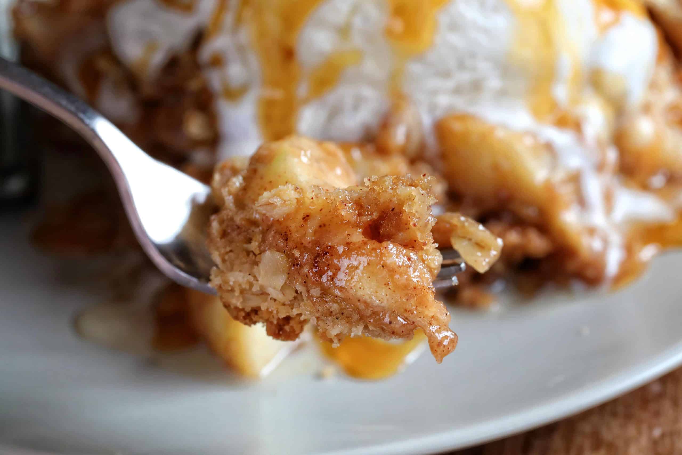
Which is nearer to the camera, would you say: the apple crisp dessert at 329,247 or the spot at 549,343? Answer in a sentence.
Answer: Of the apple crisp dessert at 329,247 and the spot at 549,343, the shallower in depth is the apple crisp dessert at 329,247.
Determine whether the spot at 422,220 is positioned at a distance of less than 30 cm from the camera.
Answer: Yes.
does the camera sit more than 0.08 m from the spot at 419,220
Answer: Yes.
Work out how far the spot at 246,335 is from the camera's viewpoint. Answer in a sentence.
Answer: The distance between the lens and the spot at 246,335 is 23.9 cm.
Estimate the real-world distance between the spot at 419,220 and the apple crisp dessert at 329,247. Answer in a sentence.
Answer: The direct distance between the spot at 419,220 and the apple crisp dessert at 329,247 works out to 1.6 cm.
